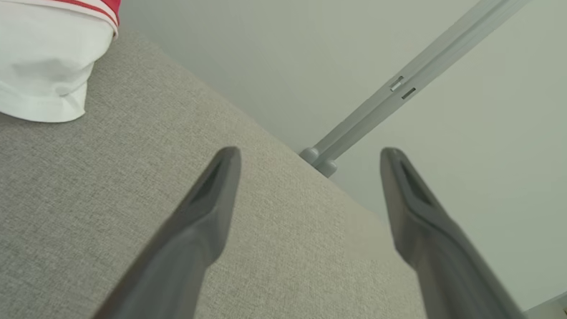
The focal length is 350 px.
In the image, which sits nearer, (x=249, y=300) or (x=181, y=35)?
(x=249, y=300)

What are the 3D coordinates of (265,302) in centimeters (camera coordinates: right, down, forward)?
(-1.3, 10.5, 26.3)

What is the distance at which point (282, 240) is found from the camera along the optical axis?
31.7cm

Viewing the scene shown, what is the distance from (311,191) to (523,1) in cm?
49.4

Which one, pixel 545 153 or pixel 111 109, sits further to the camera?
pixel 545 153

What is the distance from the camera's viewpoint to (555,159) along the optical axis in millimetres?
748

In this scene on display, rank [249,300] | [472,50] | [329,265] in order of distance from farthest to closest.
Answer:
1. [472,50]
2. [329,265]
3. [249,300]

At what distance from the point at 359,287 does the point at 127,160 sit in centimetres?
24.4

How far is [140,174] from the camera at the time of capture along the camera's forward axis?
0.256 m

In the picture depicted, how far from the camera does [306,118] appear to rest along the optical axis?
0.790 m

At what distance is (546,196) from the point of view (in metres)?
0.818

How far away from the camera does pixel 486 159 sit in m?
0.786

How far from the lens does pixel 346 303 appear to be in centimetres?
32.2

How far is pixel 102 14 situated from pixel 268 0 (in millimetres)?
429

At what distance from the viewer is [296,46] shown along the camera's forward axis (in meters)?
0.675

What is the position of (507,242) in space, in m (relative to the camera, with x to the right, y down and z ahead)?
(0.609, 0.226, 0.928)

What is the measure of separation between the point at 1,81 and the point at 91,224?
95 mm

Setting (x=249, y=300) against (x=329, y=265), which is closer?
(x=249, y=300)

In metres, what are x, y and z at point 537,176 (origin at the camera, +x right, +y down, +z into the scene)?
(0.594, 0.041, 0.789)

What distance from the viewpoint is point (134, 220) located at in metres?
0.230

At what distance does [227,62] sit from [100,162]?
507 mm

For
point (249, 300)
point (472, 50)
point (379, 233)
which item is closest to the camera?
point (249, 300)

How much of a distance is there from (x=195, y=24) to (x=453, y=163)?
2.127 feet
